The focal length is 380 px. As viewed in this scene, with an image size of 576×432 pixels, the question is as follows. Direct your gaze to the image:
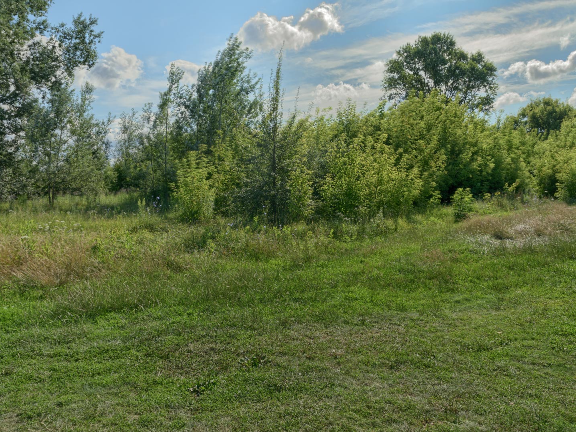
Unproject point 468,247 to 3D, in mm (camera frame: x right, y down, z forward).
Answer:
(3848, 679, 8155)

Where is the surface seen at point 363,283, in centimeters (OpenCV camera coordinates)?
(124, 111, 626)

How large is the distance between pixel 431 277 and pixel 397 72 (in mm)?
32882

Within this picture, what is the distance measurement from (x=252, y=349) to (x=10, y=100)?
54.0 ft

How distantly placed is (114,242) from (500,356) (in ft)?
23.3

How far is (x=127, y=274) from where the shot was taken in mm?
6558

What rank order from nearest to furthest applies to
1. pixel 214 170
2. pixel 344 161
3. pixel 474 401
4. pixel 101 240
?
pixel 474 401 < pixel 101 240 < pixel 344 161 < pixel 214 170

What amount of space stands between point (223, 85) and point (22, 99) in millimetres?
8847

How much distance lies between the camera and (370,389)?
353cm

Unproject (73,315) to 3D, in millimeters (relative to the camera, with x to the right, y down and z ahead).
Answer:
(-2818, 1300, 5083)

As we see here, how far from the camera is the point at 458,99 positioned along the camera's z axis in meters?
18.3

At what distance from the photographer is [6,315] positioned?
5.13 m

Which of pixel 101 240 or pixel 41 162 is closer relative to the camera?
pixel 101 240

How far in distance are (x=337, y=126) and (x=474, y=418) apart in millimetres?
14547

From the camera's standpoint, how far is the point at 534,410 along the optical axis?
318cm

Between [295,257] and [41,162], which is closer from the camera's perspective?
[295,257]

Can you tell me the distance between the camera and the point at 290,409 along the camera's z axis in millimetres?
3275

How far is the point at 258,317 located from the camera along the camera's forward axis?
5033 mm

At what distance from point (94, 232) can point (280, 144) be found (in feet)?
17.5

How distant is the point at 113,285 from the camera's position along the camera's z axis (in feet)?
19.6

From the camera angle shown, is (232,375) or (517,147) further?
(517,147)

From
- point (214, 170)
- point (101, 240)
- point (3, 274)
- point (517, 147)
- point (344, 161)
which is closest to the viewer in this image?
point (3, 274)

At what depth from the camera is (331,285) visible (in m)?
6.21
